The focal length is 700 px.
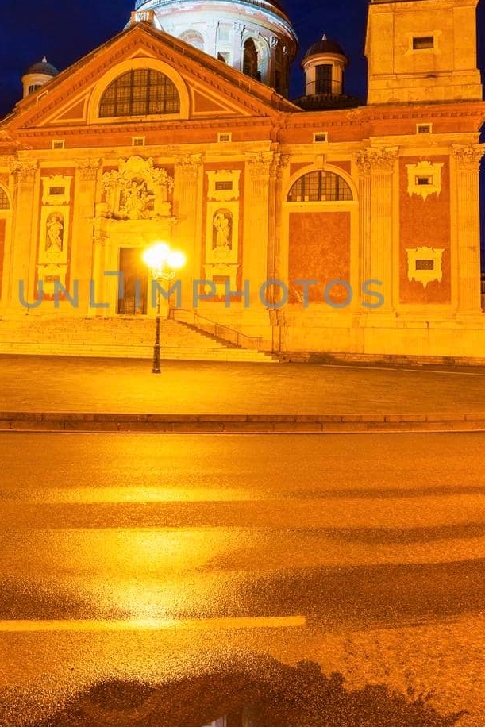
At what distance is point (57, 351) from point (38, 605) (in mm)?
24989

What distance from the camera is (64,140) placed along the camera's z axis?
3448cm

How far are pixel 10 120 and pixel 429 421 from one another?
97.1ft

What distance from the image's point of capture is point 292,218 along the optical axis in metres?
33.6

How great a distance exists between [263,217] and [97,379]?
16617 mm

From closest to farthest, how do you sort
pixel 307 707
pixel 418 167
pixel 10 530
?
1. pixel 307 707
2. pixel 10 530
3. pixel 418 167

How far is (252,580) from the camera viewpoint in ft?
16.3

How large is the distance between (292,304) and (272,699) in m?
30.3

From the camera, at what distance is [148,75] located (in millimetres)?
34369

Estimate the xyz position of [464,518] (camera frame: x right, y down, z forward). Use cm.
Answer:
(204, 141, 679)

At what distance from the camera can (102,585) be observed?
15.6 feet

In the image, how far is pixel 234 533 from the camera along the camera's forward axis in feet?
19.9

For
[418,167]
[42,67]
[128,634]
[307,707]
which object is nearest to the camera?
[307,707]

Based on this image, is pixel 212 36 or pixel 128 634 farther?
pixel 212 36

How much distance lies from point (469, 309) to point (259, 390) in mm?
17280

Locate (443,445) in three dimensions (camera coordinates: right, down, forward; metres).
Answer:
(3.12, 1.25, 11.35)

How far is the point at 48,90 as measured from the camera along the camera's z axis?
34626mm

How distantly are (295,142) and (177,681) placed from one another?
107 feet

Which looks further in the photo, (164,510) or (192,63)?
(192,63)

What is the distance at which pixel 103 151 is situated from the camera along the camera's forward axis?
112ft

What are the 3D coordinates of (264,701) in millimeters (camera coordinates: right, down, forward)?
(91, 1501, 3324)

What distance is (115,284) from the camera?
34.5 m
